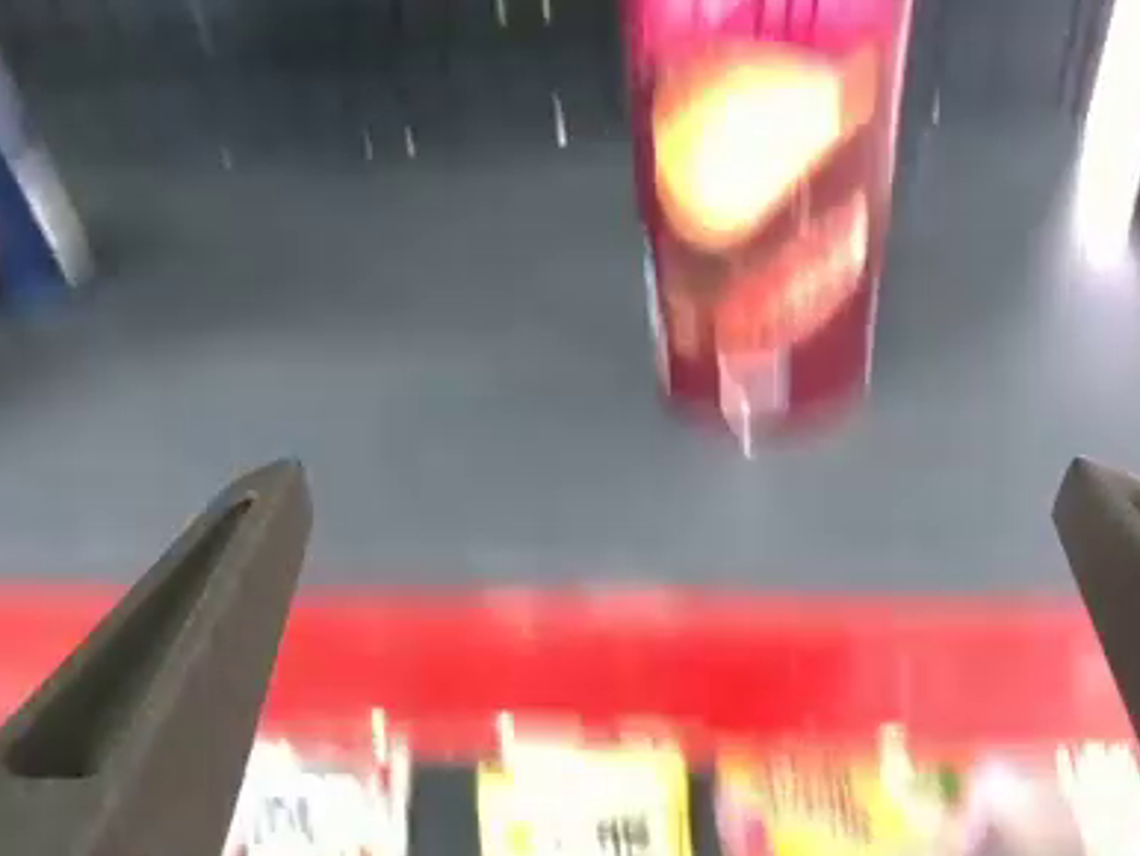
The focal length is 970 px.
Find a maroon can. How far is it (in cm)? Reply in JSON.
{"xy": [763, 69], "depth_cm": 23.8}
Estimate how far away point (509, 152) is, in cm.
49.4
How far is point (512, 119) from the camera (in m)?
0.48
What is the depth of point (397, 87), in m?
0.48
